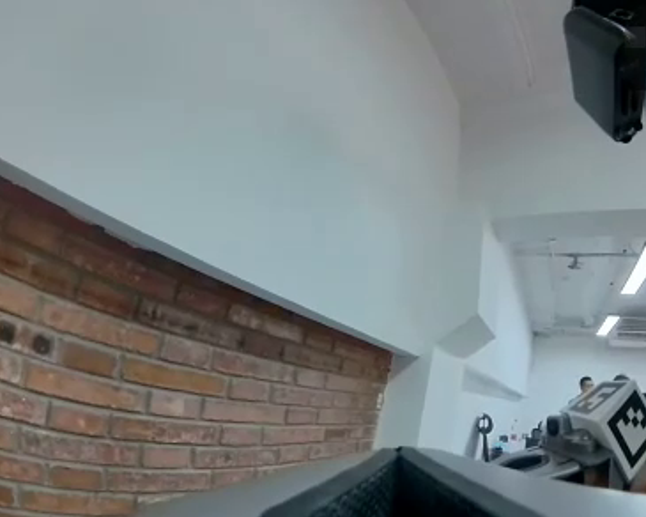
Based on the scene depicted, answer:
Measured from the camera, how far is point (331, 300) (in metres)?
0.684

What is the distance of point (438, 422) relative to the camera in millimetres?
924

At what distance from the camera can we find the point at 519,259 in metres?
2.803

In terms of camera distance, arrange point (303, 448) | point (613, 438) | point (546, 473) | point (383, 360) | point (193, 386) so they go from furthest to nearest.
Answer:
point (383, 360)
point (303, 448)
point (193, 386)
point (546, 473)
point (613, 438)

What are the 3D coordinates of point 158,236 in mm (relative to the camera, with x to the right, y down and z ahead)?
(-270, -44, 438)

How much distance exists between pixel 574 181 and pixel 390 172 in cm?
91.5

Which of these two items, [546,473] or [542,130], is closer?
[546,473]

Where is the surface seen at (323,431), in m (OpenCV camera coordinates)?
(-0.024, 0.556, 0.767)

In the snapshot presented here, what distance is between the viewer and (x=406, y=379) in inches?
38.31

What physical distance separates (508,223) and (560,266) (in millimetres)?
2560

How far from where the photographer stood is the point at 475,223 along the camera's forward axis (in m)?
1.085

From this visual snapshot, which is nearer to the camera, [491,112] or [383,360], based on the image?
[383,360]

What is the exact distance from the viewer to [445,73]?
1.499 m

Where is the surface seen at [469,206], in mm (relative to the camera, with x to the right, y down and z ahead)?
(673, -275, 1156)

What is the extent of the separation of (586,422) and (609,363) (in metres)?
6.311

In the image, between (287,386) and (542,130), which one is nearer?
(287,386)

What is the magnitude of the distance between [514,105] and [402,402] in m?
1.884

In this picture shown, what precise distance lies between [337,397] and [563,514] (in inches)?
35.63

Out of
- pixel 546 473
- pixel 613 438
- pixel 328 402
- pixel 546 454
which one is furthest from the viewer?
pixel 328 402

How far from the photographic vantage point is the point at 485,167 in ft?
4.300

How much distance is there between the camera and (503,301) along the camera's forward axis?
2.193m

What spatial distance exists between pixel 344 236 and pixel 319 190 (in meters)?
0.137

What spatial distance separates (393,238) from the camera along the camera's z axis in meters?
0.904
